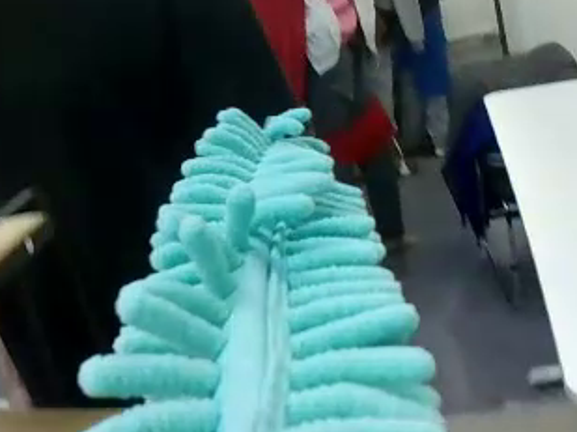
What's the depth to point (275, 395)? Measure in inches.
approx. 3.9 in
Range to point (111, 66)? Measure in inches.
approx. 24.0 in
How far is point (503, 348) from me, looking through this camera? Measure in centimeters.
approx. 203.4 cm
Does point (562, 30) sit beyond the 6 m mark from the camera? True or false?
false
